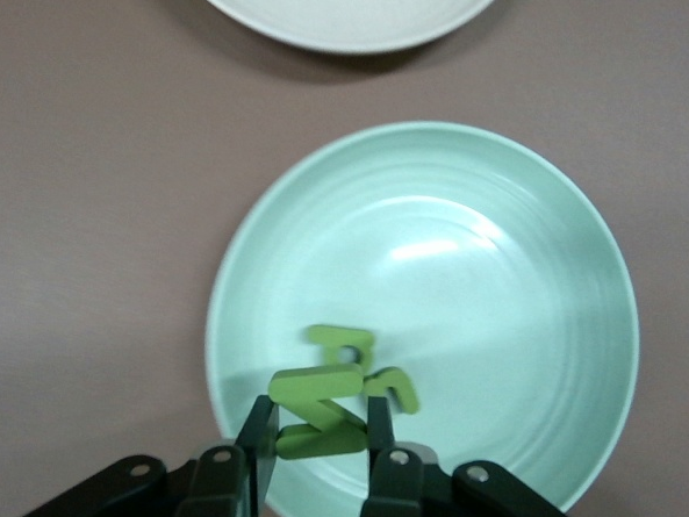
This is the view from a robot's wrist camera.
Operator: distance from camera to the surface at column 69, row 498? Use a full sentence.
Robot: The surface at column 69, row 498 appears at a camera distance of 10.4 centimetres.
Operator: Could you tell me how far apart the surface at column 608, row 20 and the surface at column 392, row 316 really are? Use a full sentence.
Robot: The surface at column 608, row 20 and the surface at column 392, row 316 are 20.3 centimetres apart.
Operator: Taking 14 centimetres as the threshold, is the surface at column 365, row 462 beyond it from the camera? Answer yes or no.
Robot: yes
